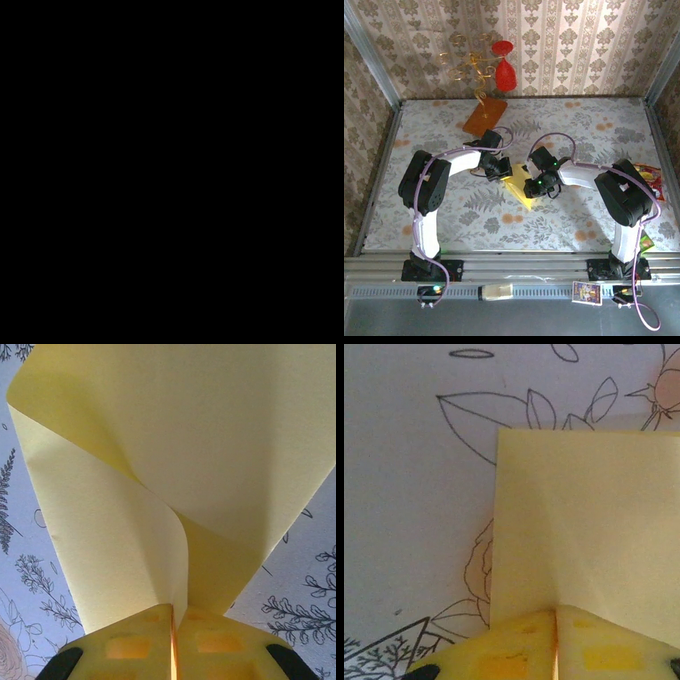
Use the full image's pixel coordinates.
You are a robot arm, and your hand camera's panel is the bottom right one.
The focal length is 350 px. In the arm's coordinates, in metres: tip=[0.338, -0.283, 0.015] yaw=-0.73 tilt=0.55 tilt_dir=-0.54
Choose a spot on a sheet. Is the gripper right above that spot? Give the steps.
Sheet: at (643, 531)
Where the gripper would land: (554, 623)
Gap right in the image ≈ 0.027 m
Gap up in the image ≈ 0.022 m
Image right, in the arm's axes = (cos(yaw), sin(yaw)) = (cos(-0.73), sin(-0.73)) = (0.745, -0.667)
Image up, in the arm's axes = (-sin(yaw), cos(yaw)) = (0.667, 0.745)
Move = gap right × image right + gap up × image up = 0.027 × (0.745, -0.667) + 0.022 × (0.667, 0.745) = (0.035, -0.002) m
New position = tip + move = (0.338, -0.283) + (0.035, -0.002) = (0.373, -0.285) m
Length of the move = √(0.035² + (-0.002)²) = 0.035 m
Lined up (within 0.02 m)? 0.035 ≥ 0.02, so no
